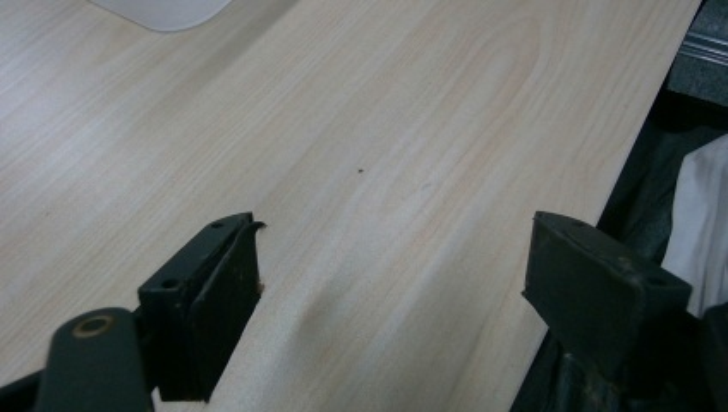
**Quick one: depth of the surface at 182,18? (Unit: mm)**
208 millimeters.

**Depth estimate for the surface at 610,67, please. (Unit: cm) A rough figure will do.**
16 centimeters.

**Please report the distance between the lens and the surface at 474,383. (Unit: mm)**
114 millimeters.

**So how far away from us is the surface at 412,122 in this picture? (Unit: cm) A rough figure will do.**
16 centimeters.

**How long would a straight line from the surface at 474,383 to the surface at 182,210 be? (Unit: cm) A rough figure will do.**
13 centimeters.

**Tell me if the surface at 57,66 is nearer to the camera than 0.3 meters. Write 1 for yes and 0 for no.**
1

